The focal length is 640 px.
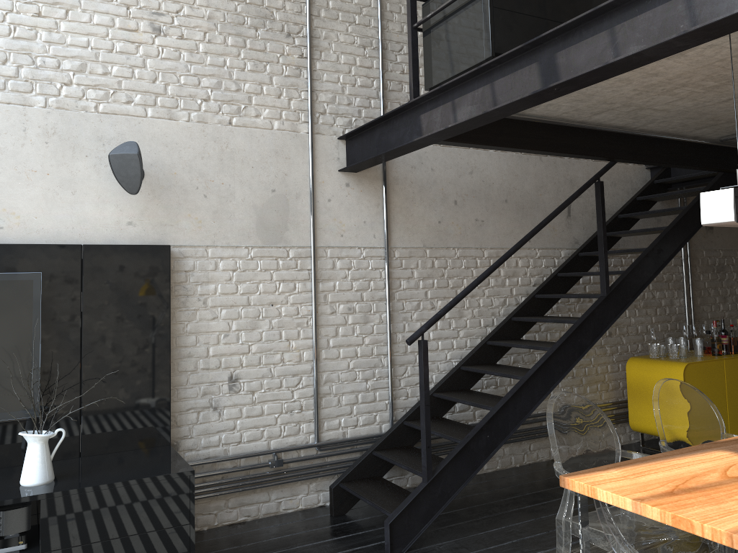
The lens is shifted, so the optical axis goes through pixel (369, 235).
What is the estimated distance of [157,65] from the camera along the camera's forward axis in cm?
395

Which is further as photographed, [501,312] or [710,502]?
[501,312]

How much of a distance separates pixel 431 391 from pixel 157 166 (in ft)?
7.76

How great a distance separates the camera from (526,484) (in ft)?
15.0

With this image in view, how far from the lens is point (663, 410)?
3.06 metres

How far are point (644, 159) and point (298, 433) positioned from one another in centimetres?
303

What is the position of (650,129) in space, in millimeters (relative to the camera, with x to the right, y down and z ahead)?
(1954, -730, 4428)

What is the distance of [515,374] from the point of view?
13.5ft

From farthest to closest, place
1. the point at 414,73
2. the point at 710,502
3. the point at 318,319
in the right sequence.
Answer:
the point at 318,319, the point at 414,73, the point at 710,502

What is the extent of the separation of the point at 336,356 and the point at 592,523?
2.12m

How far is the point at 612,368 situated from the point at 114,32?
4714 mm

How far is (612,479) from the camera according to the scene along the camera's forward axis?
2.28 m

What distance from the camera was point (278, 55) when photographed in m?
4.34

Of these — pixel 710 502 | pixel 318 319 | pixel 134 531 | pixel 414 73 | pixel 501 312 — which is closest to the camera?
pixel 710 502

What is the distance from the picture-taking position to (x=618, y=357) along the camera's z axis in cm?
564

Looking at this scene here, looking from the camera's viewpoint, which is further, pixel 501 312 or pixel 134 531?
pixel 501 312

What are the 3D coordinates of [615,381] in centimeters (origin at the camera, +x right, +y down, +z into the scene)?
(217, 129, 560)

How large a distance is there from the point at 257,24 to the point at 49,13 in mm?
1261

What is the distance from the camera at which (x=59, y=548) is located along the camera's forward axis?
9.45ft

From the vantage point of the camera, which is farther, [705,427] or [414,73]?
[414,73]

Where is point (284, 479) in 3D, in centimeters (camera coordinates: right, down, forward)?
(-55, 158, 412)

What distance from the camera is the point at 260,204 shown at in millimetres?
4193

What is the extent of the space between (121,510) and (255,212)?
1907 mm
